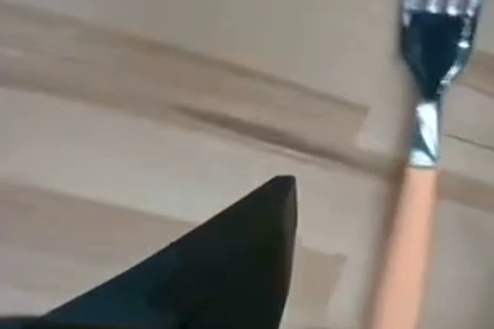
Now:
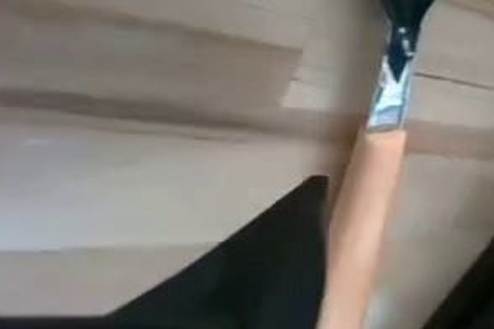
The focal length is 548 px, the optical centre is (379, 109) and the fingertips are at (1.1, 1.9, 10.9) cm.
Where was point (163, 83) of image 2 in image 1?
[283, 118]
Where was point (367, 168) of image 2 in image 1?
[410, 196]
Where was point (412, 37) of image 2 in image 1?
[436, 103]
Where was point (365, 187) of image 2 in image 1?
[409, 211]
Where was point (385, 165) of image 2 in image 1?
[424, 195]
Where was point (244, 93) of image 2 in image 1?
[329, 132]
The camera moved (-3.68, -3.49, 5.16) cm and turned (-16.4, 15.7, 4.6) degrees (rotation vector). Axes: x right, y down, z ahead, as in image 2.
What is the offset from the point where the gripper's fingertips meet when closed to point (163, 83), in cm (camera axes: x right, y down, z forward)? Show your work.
In image 1: (283, 118)
Lens distortion: small
Corrected for the turn = (283, 118) rotated by (16.4, -15.7, -4.6) degrees = (102, -35)
Disparity in y = -35 − 83 = -118 px
Pixels from centre = -35 − 109 = -144 px
Depth = (focal length × move down − pixels from centre × move ahead) ÷ disparity = (548 × (-3.49) − (-144) × 5.16) ÷ (-118) = (-1912.52 − (-743.04)) ÷ (-118) = -1169.48 ÷ (-118) = 9.9 cm
Right of the camera = (x − centre x) × depth ÷ focal length = (163 − 379) × 9.9 ÷ 548 = -3.9 cm
Down from the camera = (y − centre y) × depth ÷ focal length = (83 − 109) × 9.9 ÷ 548 = -0.5 cm
From the fingertips = (right, down, depth) − fingertips = (-3.9, -0.5, 9.9) − (1.1, 1.9, 10.9) = (-5.0, -2.4, -1.0) cm
Between the fingers? no
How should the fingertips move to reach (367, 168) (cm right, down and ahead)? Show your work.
In image 1: (410, 196)
Lens distortion: small
Corrected for the turn = (410, 196) rotated by (16.4, -15.7, -4.6) degrees = (258, 41)
Disparity in y = 41 − 168 = -127 px
Pixels from centre = 41 − 109 = -68 px
Depth = (focal length × move down − pixels from centre × move ahead) ÷ disparity = (548 × (-3.49) − (-68) × 5.16) ÷ (-127) = (-1912.52 − (-350.88)) ÷ (-127) = -1561.64 ÷ (-127) = 12.3 cm
Right of the camera = (x − centre x) × depth ÷ focal length = (367 − 379) × 12.3 ÷ 548 = -0.3 cm
Down from the camera = (y − centre y) × depth ÷ focal length = (168 − 109) × 12.3 ÷ 548 = 1.3 cm
From the fingertips = (right, down, depth) − fingertips = (-0.3, 1.3, 12.3) − (1.1, 1.9, 10.9) = (-1.4, -0.6, 1.4) cm
Between the fingers? maybe
